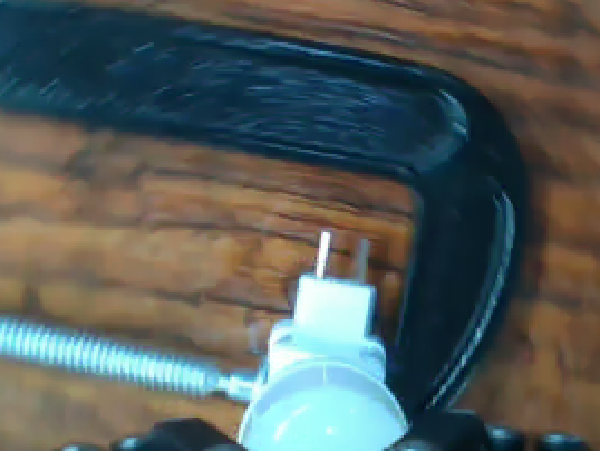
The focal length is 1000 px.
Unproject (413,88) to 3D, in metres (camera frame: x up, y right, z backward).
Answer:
(0.051, 0.043, -0.374)

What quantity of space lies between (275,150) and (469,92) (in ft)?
0.25

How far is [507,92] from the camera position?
0.38 meters

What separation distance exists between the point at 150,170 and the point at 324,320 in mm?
92

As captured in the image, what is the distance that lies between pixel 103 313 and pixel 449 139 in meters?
0.15

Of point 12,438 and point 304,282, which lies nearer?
point 304,282

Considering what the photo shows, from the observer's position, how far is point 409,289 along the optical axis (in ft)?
1.26

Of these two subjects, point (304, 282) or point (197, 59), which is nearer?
point (304, 282)

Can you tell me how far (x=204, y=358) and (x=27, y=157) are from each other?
10.3 cm

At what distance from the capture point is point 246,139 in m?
0.39

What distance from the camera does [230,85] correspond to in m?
0.38

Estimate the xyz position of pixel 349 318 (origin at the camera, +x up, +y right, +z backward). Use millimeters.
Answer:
(-32, 17, -355)

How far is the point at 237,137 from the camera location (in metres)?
0.39

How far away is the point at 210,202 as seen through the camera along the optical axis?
38.9 centimetres

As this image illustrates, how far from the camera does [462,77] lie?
1.252 feet

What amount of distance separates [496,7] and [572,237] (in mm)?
92

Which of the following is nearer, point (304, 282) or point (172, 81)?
point (304, 282)

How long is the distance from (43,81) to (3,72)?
1.6 cm

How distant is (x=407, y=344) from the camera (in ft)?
1.26

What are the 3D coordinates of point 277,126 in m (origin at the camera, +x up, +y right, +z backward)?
(0.038, -0.009, -0.384)

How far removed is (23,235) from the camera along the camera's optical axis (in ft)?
1.29
